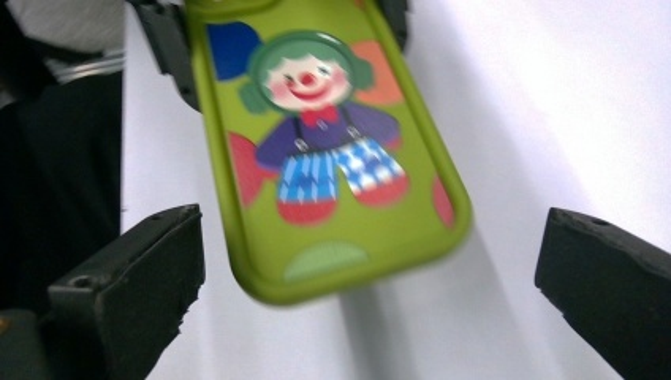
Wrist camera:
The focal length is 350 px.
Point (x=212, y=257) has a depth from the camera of 0.180 m.
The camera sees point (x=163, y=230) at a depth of 0.069 m.
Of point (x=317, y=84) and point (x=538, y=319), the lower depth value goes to point (x=317, y=84).
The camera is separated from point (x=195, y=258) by 0.079 m.
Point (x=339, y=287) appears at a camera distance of 0.098 m.
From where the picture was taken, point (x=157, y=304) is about 0.065 m away.
